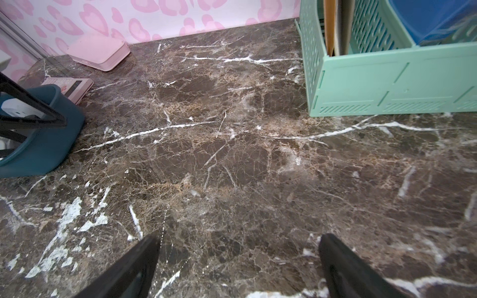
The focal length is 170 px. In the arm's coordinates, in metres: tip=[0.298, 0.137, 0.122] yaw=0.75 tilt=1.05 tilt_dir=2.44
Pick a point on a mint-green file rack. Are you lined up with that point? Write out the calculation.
Mint-green file rack: pixel (387, 85)
Where the gripper would land if lowered vertically: (257, 255)
Gap right in the image ≈ 0.167 m
Gap up in the image ≈ 0.157 m
Image right, in the arm's axes = (cos(yaw), sin(yaw)) = (cos(0.75), sin(0.75)) = (0.732, 0.682)
Image up, in the arm's axes = (-sin(yaw), cos(yaw)) = (-0.682, 0.732)
Move = gap right · image right + gap up · image up = 0.167 · (0.732, 0.682) + 0.157 · (-0.682, 0.732) = (0.015, 0.229) m
New position = tip + move = (0.298, 0.137) + (0.015, 0.229) = (0.313, 0.366) m
Length of the move = √(0.015² + 0.229²) = 0.229 m
Lined up (within 0.02 m)? 0.229 ≥ 0.02, so no
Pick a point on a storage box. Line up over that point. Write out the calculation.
Storage box: pixel (51, 144)
Where the gripper would land if lowered vertically: (257, 255)
Gap right in the image ≈ -0.336 m
Gap up in the image ≈ 0.147 m
Image right, in the arm's axes = (cos(yaw), sin(yaw)) = (cos(0.75), sin(0.75)) = (0.732, 0.682)
Image up, in the arm's axes = (-sin(yaw), cos(yaw)) = (-0.682, 0.732)
Move = gap right · image right + gap up · image up = -0.336 · (0.732, 0.682) + 0.147 · (-0.682, 0.732) = (-0.346, -0.122) m
New position = tip + move = (0.298, 0.137) + (-0.346, -0.122) = (-0.048, 0.015) m
Length of the move = √((-0.346)² + (-0.122)²) = 0.367 m
Lined up before the move (within 0.02 m)? 0.367 ≥ 0.02, so no
